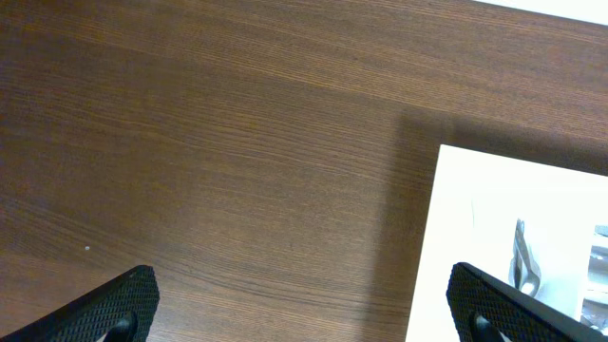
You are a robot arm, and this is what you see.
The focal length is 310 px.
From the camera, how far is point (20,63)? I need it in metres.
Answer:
0.387 m
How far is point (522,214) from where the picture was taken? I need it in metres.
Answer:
0.379 m
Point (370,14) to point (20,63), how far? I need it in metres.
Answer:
0.449 m
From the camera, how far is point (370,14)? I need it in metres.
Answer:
0.392 m
